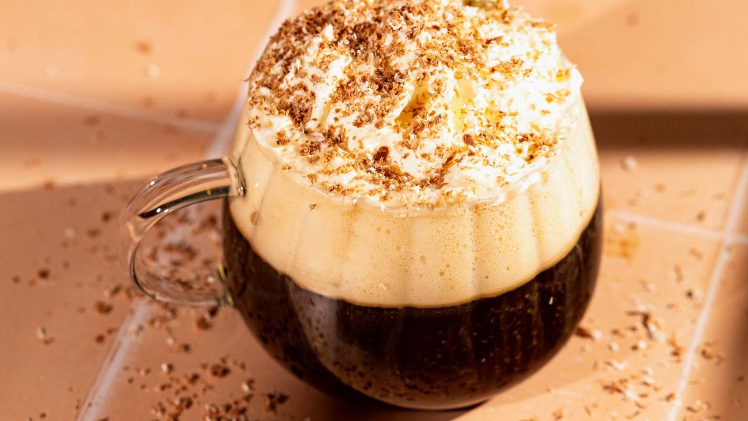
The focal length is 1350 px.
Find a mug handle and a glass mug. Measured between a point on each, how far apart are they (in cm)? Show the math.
Mug handle: at (161, 206), depth ≈ 34.7 cm
Glass mug: at (391, 276), depth ≈ 32.1 cm
Offset across the image ≈ 6.1 cm
Depth offset = 34.7 - 32.1 = 2.6 cm
Total distance = √(offset across the image² + depth offset²) = √(6.1² + 2.6²) = 6.6 cm
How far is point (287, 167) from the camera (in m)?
0.322
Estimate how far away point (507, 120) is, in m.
0.325
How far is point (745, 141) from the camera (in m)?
0.464
